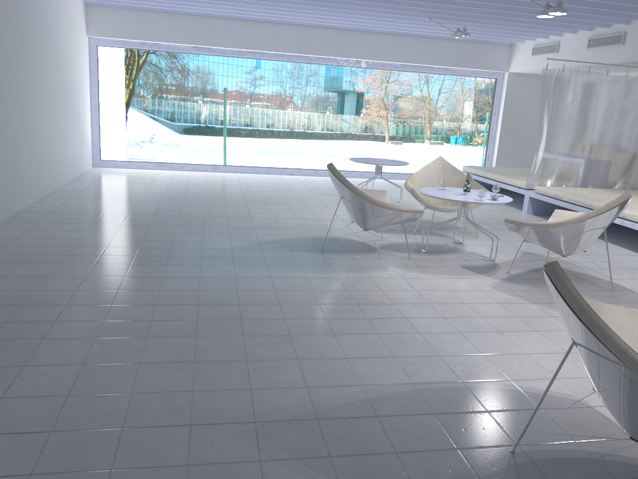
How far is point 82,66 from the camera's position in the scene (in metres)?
8.15

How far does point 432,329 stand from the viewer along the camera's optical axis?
3.24 metres

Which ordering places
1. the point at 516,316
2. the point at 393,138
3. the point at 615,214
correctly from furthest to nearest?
the point at 393,138 → the point at 615,214 → the point at 516,316

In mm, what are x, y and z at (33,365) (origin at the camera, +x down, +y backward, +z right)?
(571, -2501, -1293)

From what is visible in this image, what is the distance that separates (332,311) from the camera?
3406 mm

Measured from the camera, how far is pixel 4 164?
511 centimetres

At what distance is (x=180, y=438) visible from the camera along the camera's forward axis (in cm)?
205

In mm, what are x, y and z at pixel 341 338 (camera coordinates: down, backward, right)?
(540, -3022, 124)

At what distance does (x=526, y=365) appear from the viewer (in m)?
2.84

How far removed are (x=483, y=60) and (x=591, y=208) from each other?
449 centimetres

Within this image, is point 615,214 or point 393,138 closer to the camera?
point 615,214

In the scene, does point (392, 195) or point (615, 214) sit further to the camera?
point (392, 195)

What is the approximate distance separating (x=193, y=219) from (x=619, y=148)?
18.5 feet

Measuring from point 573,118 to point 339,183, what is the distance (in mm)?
4151

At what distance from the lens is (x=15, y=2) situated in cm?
532

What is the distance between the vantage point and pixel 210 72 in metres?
10.5

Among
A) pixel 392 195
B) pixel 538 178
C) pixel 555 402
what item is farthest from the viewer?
pixel 392 195

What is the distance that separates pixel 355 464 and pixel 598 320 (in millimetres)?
955

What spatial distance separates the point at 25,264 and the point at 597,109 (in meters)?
6.78

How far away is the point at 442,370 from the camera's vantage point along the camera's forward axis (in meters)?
2.73

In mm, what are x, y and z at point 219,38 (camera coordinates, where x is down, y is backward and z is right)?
(-3175, -8729, -1580)

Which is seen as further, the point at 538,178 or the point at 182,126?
the point at 182,126

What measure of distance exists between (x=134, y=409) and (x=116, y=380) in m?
0.26
